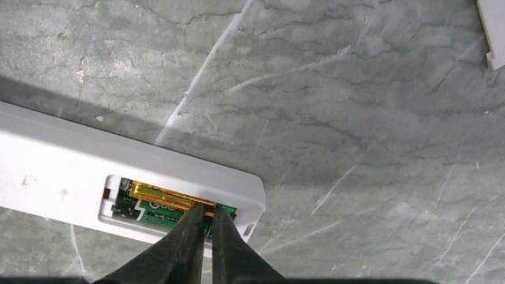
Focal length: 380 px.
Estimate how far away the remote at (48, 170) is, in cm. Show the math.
Actual span: about 3.8 cm
Opposite edges: (37, 215), (61, 119)
Span in the image = sqrt((61 - 37)^2 + (215 - 119)^2) = 99 px
Depth = focal length * actual span / span in the image = 380 * 3.8 / 99 = 14.6 cm
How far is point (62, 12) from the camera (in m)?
0.127
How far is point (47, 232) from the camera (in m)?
0.182
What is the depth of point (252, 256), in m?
0.094
